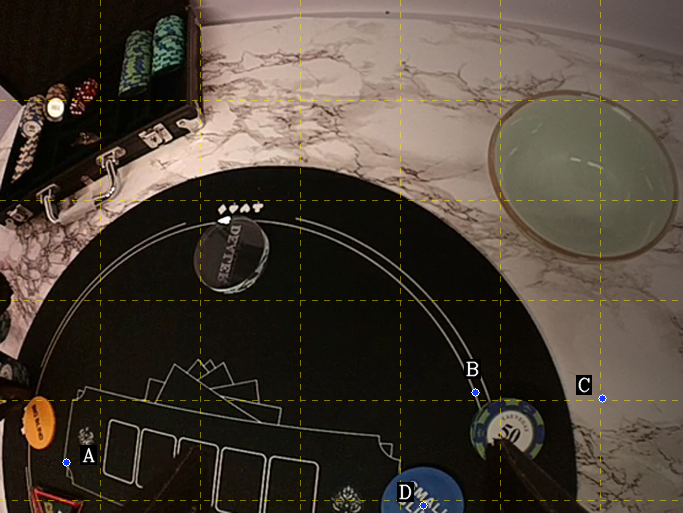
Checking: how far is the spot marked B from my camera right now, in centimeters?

around 23.6 centimeters

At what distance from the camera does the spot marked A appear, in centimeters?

around 27.8 centimeters

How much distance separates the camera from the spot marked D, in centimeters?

around 21.4 centimeters

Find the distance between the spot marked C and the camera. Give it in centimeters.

around 21.6 centimeters

